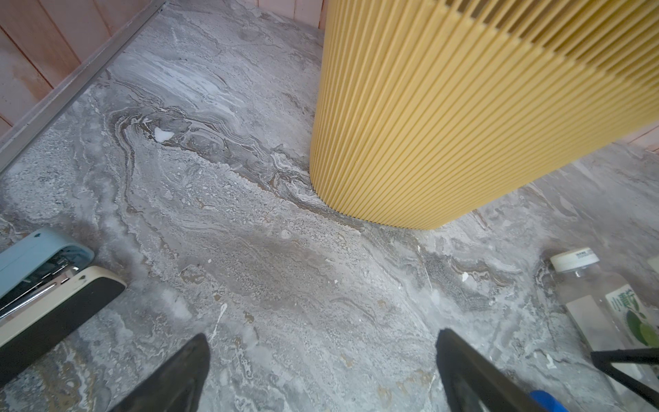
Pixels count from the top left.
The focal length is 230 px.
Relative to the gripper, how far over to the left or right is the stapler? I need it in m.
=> Left by 0.194 metres
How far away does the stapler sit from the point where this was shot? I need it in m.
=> Roughly 0.167 metres
